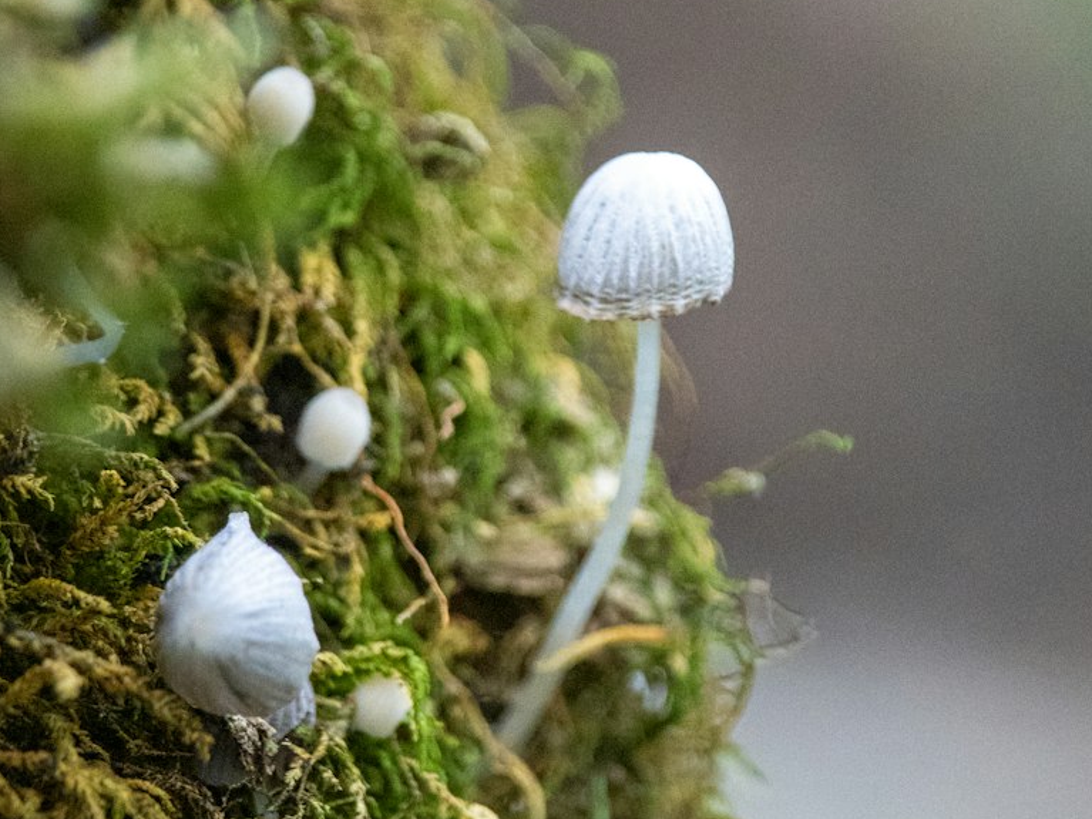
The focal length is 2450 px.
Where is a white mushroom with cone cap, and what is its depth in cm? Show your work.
Location: (625, 277)
Edges: (520, 751), (668, 153)
Span in pixels = sqrt((668 - 520)^2 + (751 - 153)^2) = 616 px
Physical span: about 2.8 cm
Distance from the camera = focal length * physical span / span in pixels = 2450 * 2.8 / 616 = 11.1 cm
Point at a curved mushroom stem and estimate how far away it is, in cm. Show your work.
Location: (595, 553)
Edges: (520, 749), (655, 318)
Span in pixels = sqrt((655 - 520)^2 + (749 - 318)^2) = 452 px
Physical span: about 2.3 cm
Distance from the camera = focal length * physical span / span in pixels = 2450 * 2.3 / 452 = 12.5 cm
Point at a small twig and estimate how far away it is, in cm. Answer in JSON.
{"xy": [410, 549], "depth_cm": 11.6}
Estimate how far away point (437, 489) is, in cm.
12.5
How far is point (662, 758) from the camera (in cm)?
13.4
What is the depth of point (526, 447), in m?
0.14
